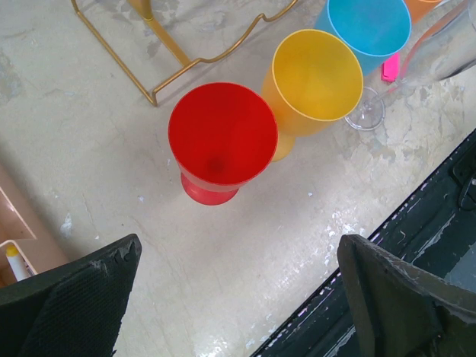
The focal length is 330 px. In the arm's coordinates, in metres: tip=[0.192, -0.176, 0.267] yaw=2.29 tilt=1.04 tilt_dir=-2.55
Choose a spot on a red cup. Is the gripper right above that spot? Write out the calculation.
Red cup: at (223, 132)
Going straight down, the gripper lands at: (210, 247)
Gap right in the picture ≈ 0.003 m
Gap up in the picture ≈ 0.108 m
Picture right, in the arm's axes = (cos(yaw), sin(yaw)) = (cos(2.29), sin(2.29)) = (-0.659, 0.752)
Picture up, in the arm's axes = (-sin(yaw), cos(yaw)) = (-0.752, -0.659)
Move = gap right * picture right + gap up * picture up = 0.003 * (-0.659, 0.752) + 0.108 * (-0.752, -0.659) = (-0.083, -0.069) m
Target = tip + move = (0.192, -0.176) + (-0.083, -0.069) = (0.109, -0.245) m
Length of the move = sqrt((-0.083)^2 + (-0.069)^2) = 0.108 m
Lined up (within 0.02 m)? 0.108 >= 0.02, so no
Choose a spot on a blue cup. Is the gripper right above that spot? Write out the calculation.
Blue cup: at (368, 23)
Going straight down, the gripper lands at: (210, 247)
Gap right in the picture ≈ 0.150 m
Gap up in the picture ≈ 0.233 m
Picture right, in the arm's axes = (cos(yaw), sin(yaw)) = (cos(2.29), sin(2.29)) = (-0.659, 0.752)
Picture up, in the arm's axes = (-sin(yaw), cos(yaw)) = (-0.752, -0.659)
Move = gap right * picture right + gap up * picture up = 0.150 * (-0.659, 0.752) + 0.233 * (-0.752, -0.659) = (-0.274, -0.041) m
Target = tip + move = (0.192, -0.176) + (-0.274, -0.041) = (-0.082, -0.217) m
Length of the move = sqrt((-0.274)^2 + (-0.041)^2) = 0.277 m
Lined up (within 0.02 m)? 0.277 >= 0.02, so no
